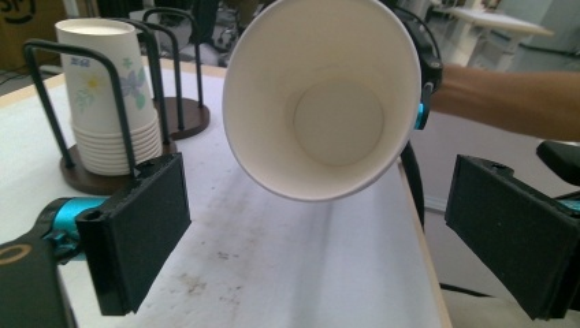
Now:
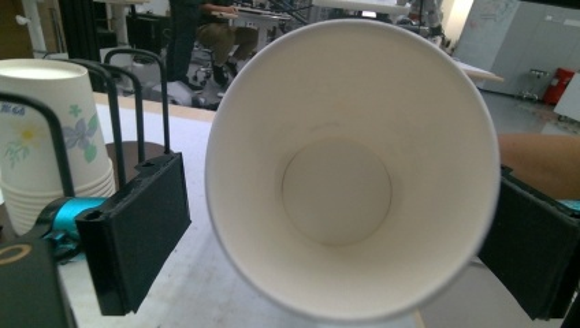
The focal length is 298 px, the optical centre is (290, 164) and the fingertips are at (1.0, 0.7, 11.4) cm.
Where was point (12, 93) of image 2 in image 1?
[80, 47]
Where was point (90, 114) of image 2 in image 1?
[139, 66]
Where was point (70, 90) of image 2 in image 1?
[122, 45]
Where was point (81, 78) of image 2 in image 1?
[130, 34]
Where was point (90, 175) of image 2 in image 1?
[142, 121]
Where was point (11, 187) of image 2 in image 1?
[81, 129]
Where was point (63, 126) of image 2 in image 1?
[119, 76]
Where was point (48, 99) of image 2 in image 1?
[106, 52]
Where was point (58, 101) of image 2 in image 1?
[114, 54]
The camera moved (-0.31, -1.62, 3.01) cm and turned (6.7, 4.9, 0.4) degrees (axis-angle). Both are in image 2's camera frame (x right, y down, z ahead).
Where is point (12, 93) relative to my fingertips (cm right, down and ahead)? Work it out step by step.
Match in image 1: (80, 47)
Lens distortion: small
Without the rotation = (80, 47) rotated by (-6.7, -4.9, -0.4) degrees = (48, 81)
Parallax in x = 48 - 12 = 36 px
Pixels from centre = 48 - 290 = -242 px
Depth = (focal length * move right - pixels from centre * move ahead) / parallax = (298 * (-0.31) - (-242) * 3.01) / 36 = (-92.38 - (-728.42)) / 36 = 636.04 / 36 = 17.7 cm
Right of the camera = (x - centre x) * depth / focal length = (12 - 290) * 17.7 / 298 = -16.5 cm
Down from the camera = (y - centre y) * depth / focal length = (93 - 164) * 17.7 / 298 = -4.2 cm
Offset = (right, down, depth) - fingertips = (-16.5, -4.2, 17.7) - (1.0, 0.7, 11.4) = (-17.5, -4.9, 6.3) cm
Is that point where the fingertips would close? no
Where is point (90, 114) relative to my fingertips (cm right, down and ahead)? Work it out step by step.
Match in image 1: (139, 66)
Lens distortion: small
Without the rotation = (139, 66) rotated by (-6.7, -4.9, -0.4) degrees = (110, 101)
Parallax in x = 110 - 90 = 20 px
Pixels from centre = 110 - 290 = -180 px
Depth = (focal length * move right - pixels from centre * move ahead) / parallax = (298 * (-0.31) - (-180) * 3.01) / 20 = (-92.38 - (-541.8)) / 20 = 449.42 / 20 = 22.5 cm
Right of the camera = (x - centre x) * depth / focal length = (90 - 290) * 22.5 / 298 = -15.1 cm
Down from the camera = (y - centre y) * depth / focal length = (114 - 164) * 22.5 / 298 = -3.8 cm
Offset = (right, down, depth) - fingertips = (-15.1, -3.8, 22.5) - (1.0, 0.7, 11.4) = (-16.1, -4.5, 11.1) cm
Is that point where the fingertips would close? no
